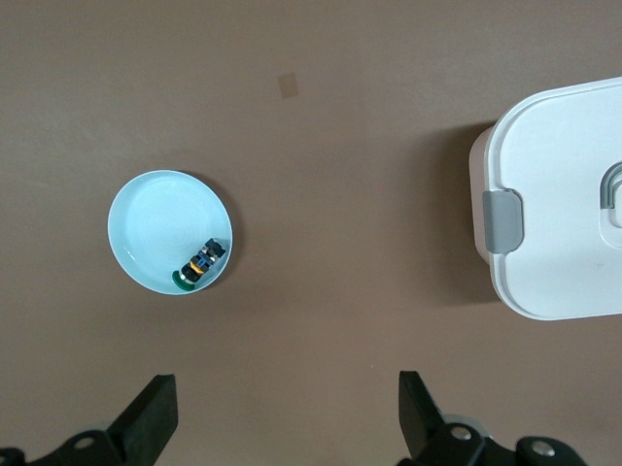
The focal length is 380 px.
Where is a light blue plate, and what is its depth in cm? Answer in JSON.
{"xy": [165, 214], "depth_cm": 55.8}
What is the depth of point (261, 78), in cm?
51.2
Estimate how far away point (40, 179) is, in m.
0.56
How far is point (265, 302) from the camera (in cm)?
58.1
